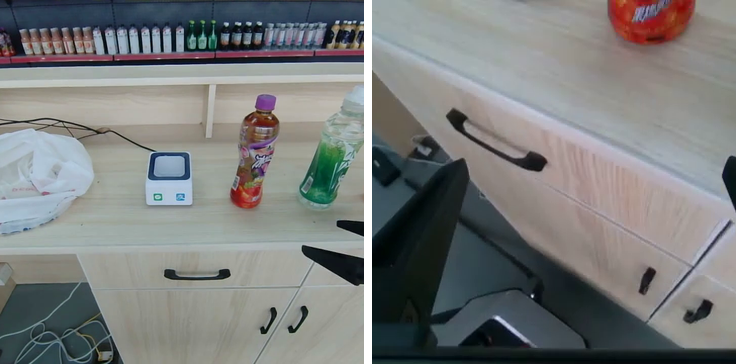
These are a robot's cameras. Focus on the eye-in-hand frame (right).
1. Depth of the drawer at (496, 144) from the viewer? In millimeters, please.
375
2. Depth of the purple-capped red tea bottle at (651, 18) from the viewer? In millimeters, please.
233
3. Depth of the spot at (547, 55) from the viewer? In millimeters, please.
274
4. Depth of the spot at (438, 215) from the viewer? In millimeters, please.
97
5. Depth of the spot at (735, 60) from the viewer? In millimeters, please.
235
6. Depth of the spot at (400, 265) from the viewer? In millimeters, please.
79
